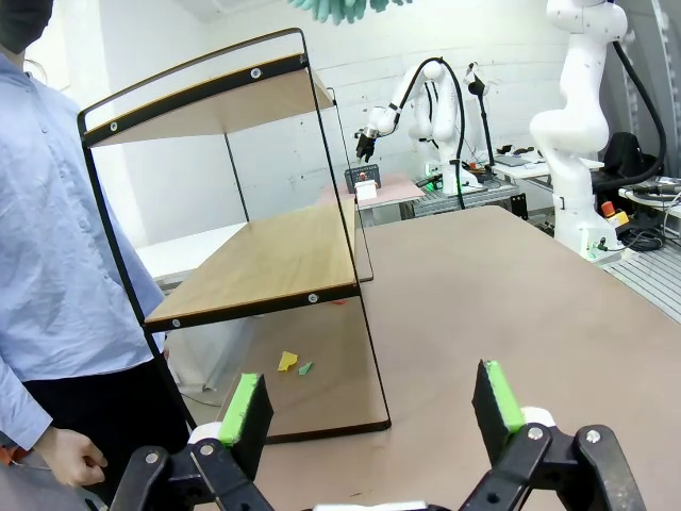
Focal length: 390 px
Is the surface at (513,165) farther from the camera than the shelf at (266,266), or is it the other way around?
the surface at (513,165)
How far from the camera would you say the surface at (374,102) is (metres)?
around 3.262m
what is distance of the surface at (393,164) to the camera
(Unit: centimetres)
around 338.7cm
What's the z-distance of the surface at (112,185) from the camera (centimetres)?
around 173.3cm
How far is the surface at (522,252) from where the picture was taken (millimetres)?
around 689mm
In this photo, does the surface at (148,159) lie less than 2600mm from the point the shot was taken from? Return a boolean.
true
